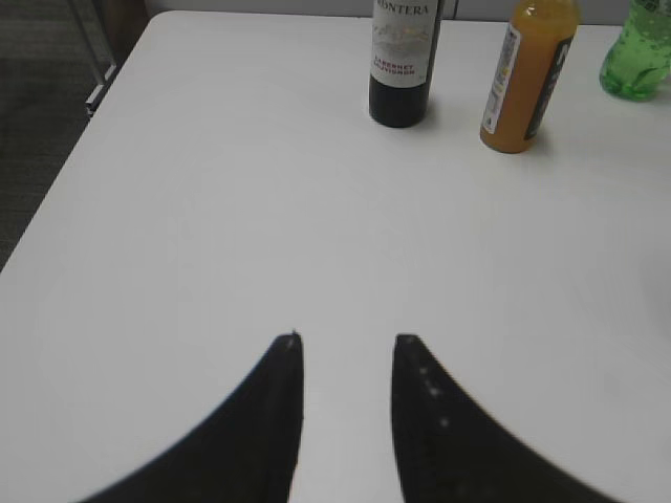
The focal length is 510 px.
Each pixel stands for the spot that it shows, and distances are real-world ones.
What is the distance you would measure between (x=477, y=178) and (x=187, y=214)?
0.25 meters

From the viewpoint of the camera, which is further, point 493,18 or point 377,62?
point 493,18

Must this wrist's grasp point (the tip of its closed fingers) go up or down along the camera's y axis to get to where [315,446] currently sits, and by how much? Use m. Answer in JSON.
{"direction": "down", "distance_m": 0.094}

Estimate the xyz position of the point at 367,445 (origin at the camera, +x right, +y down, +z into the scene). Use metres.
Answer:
(0.017, 0.125, 0.309)

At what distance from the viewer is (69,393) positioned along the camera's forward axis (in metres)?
0.34

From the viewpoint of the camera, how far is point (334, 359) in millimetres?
345

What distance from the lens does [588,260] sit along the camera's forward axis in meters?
0.39

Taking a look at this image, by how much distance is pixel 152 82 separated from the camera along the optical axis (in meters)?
0.57

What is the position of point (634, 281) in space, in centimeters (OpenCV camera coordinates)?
(21.5, 3.2, 37.7)

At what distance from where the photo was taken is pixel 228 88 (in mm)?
553

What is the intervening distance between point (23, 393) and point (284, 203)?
0.23 m

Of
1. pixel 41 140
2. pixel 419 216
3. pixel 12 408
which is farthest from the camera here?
pixel 41 140

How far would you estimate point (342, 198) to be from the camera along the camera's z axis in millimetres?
442

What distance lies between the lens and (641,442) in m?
0.30

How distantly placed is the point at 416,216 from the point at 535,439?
7.40 inches

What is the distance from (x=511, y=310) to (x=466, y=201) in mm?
108

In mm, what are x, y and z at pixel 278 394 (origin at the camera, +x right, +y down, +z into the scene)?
(-10, 27, 89)

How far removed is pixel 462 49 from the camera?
584 millimetres

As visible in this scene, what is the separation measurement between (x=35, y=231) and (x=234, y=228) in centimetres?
16.5

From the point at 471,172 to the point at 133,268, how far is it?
0.29m

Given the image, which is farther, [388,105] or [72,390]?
[388,105]

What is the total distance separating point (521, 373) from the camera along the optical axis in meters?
0.33

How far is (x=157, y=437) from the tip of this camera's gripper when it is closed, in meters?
0.24

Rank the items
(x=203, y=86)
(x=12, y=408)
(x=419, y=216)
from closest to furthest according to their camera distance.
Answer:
(x=12, y=408) < (x=419, y=216) < (x=203, y=86)

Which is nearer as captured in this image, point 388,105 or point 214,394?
point 214,394

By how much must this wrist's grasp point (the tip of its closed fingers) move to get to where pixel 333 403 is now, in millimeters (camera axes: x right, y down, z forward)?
(-5, 73, 206)

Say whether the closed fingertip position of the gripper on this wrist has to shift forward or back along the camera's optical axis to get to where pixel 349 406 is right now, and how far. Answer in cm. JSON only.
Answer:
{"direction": "forward", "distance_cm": 20.4}
